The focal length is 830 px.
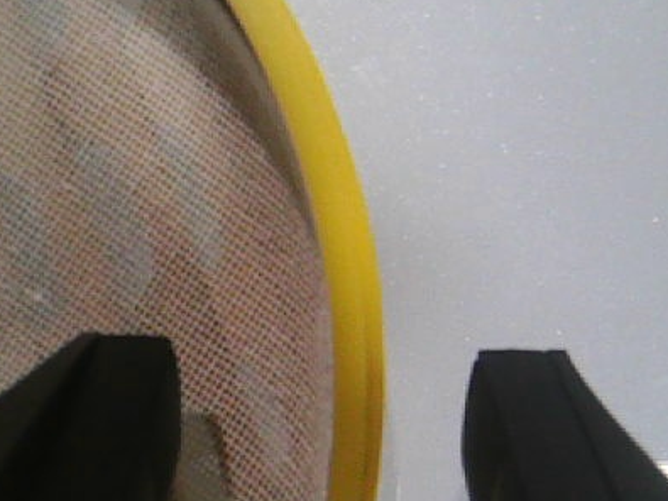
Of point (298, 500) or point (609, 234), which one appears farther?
point (609, 234)

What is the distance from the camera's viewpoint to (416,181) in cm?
17.5

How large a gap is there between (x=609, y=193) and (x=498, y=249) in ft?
0.09

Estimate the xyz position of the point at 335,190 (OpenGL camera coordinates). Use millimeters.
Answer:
(0, 10, -135)

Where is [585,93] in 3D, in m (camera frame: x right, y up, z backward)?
(0.053, 0.033, -0.175)

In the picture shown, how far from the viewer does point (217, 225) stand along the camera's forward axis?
5.87 inches

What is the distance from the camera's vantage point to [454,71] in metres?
0.17

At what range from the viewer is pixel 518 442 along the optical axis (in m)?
0.09

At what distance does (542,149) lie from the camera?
17.5 centimetres

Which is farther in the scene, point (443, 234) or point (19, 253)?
point (443, 234)

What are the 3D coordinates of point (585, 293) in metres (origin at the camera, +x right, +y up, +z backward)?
(0.053, -0.009, -0.175)

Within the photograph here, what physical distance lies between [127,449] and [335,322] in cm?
5.0

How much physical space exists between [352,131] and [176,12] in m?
0.05

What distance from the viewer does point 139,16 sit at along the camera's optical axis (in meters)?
0.15

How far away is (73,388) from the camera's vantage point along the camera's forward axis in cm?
10.0

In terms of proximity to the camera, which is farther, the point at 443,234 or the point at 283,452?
the point at 443,234

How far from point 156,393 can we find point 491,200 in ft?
0.31

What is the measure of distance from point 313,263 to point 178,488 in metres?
0.05

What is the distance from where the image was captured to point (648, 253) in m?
0.17

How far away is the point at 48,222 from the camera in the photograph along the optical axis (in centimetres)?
14.9
